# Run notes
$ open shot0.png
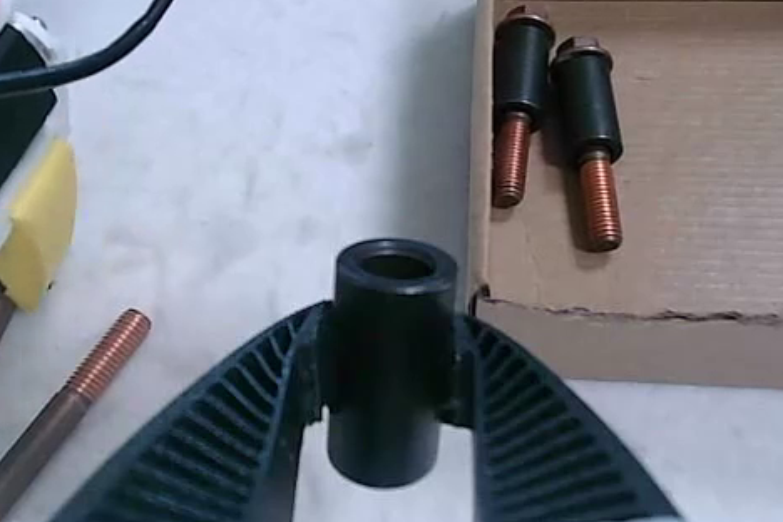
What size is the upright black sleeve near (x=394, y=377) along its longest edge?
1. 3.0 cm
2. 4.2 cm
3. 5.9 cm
2. 4.2 cm
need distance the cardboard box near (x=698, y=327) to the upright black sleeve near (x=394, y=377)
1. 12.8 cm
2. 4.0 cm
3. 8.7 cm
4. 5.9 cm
3. 8.7 cm
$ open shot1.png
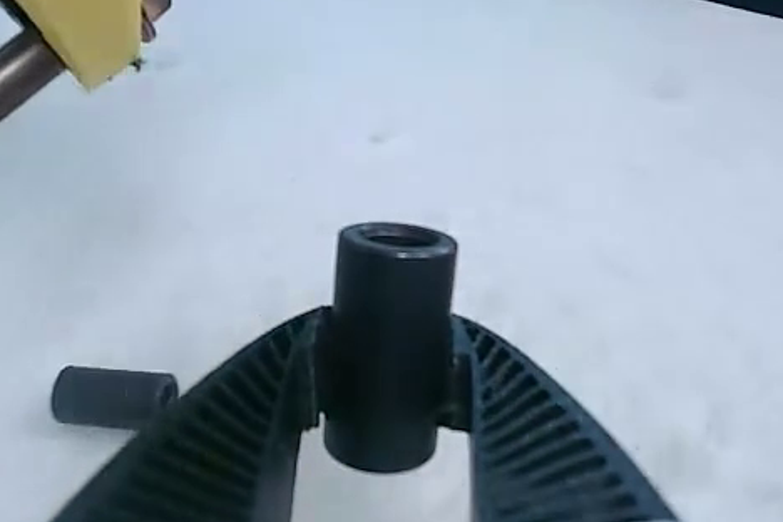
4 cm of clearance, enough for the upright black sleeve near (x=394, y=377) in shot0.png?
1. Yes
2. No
1. Yes
